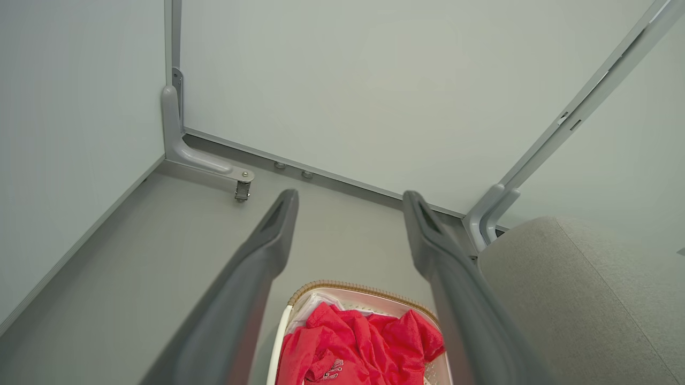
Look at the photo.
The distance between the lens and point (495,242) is 66 cm.
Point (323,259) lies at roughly 66 cm from the camera.
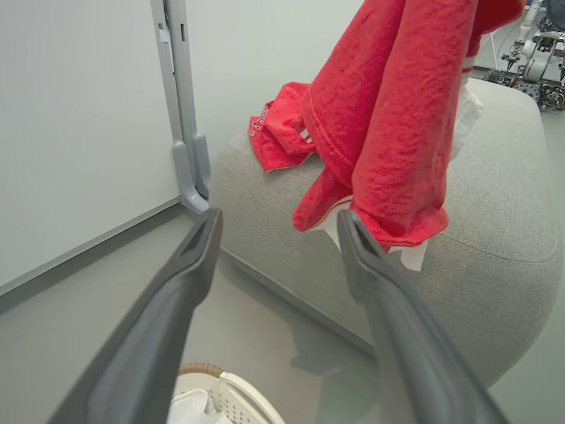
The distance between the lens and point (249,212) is 49 cm.
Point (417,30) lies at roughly 17 cm from the camera.
